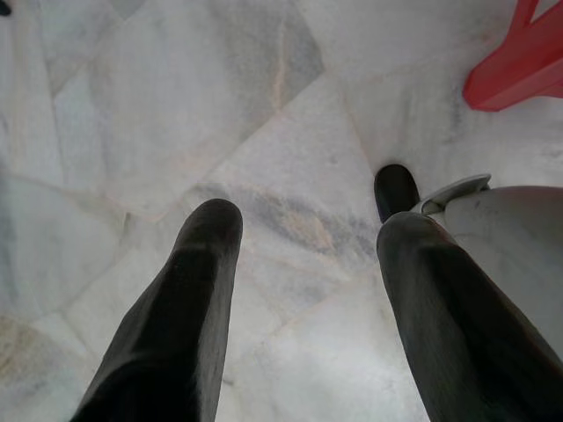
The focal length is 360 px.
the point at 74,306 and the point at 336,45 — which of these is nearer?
the point at 336,45

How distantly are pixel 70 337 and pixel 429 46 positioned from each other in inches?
36.96

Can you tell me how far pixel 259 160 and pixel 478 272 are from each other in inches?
24.26

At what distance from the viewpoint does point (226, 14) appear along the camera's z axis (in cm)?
65.3

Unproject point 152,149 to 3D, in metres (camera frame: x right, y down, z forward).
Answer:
(-0.259, -0.120, 0.710)

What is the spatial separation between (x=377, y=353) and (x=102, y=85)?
75.1 centimetres

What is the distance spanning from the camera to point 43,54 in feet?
2.399

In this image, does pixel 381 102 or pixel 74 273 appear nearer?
pixel 381 102

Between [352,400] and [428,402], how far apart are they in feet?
2.309

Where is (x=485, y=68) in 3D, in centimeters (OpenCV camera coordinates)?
(30.7, -21.7, 54.1)

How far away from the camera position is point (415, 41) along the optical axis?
601 mm

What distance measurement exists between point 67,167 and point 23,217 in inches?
6.56

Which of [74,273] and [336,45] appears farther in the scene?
[74,273]

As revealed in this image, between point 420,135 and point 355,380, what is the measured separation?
471 mm

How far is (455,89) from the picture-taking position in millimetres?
600

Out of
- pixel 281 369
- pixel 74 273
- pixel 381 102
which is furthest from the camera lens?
pixel 74 273

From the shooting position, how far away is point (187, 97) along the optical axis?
68.4 centimetres

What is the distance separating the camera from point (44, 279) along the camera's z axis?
0.801 meters

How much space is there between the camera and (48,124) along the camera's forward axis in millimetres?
748

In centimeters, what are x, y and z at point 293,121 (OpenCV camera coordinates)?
(1.9, -16.2, 65.4)

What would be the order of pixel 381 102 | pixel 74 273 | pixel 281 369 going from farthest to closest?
1. pixel 74 273
2. pixel 281 369
3. pixel 381 102

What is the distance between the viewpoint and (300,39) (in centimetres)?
63.5

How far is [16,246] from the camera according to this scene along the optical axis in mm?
807
